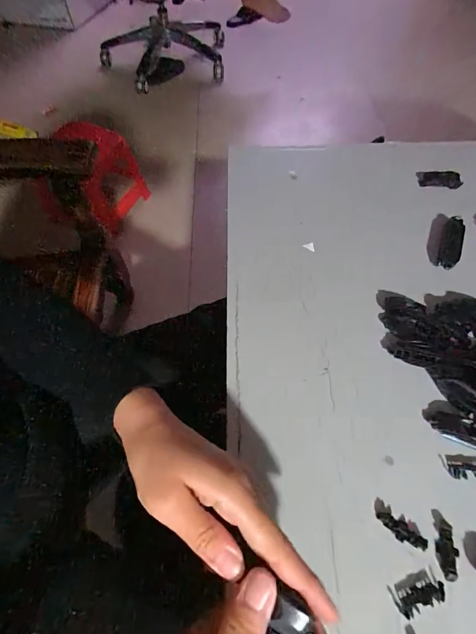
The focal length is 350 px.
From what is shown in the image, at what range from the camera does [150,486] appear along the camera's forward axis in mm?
203

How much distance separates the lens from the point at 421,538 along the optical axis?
0.917ft

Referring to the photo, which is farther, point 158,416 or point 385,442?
point 385,442

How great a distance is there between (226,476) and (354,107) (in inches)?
22.88

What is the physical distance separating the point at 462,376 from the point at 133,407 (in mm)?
282

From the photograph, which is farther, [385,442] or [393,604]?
[385,442]

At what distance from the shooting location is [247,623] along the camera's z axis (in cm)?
18.0

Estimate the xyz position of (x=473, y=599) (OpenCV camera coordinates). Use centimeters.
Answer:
(15.9, 19.1, 26.3)

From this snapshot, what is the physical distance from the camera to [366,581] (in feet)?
0.885

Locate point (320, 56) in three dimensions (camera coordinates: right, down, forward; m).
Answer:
(0.093, -0.299, 0.381)

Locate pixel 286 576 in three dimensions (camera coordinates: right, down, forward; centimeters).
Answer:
(2.5, 13.5, 19.4)

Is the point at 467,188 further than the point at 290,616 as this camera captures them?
Yes

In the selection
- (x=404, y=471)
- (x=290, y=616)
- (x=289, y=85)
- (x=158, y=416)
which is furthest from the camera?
(x=289, y=85)

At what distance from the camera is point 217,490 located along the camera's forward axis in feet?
0.671

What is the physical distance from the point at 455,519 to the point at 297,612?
0.543 ft

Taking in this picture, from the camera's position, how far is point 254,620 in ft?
0.594

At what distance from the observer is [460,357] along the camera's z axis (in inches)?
12.96

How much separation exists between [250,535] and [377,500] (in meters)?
0.140

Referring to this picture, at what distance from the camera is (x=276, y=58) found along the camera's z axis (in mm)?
376

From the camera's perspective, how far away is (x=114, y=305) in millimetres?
490

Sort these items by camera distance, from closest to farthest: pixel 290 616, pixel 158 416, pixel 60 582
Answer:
pixel 290 616, pixel 158 416, pixel 60 582

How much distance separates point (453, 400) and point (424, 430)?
0.037 meters
